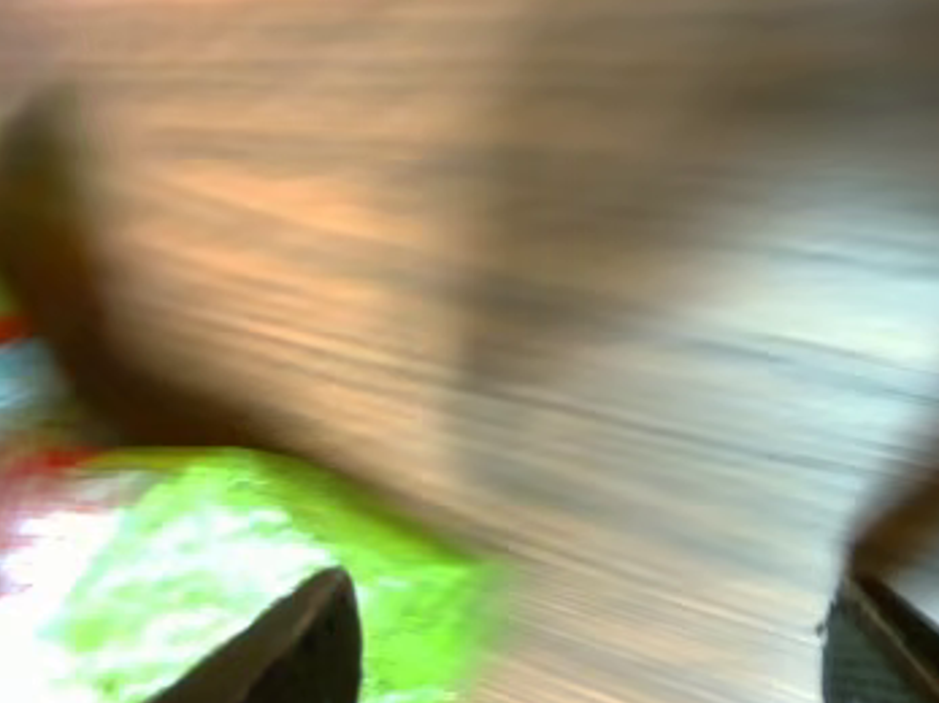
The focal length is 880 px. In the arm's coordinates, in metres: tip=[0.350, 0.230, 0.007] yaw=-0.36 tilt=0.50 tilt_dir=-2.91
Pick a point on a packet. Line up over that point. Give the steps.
Packet: at (1, 544)
Spot straight below the gripper: (641, 509)
Offset right in the image ≈ -0.077 m
Offset up in the image ≈ -0.010 m
Image right, in the arm's axes = (cos(yaw), sin(yaw)) = (cos(-0.36), sin(-0.36)) = (0.936, -0.352)
Image up, in the arm's axes = (-sin(yaw), cos(yaw)) = (0.352, 0.936)
Move = offset right · image right + offset up · image up = -0.077 · (0.936, -0.352) + (-0.010) · (0.352, 0.936) = (-0.076, 0.018) m
New position = tip + move = (0.350, 0.230) + (-0.076, 0.018) = (0.274, 0.248) m
Distance to move = √((-0.076)² + 0.018²) = 0.078 m
Lined up already (within 0.02 m)? 0.078 ≥ 0.02, so no
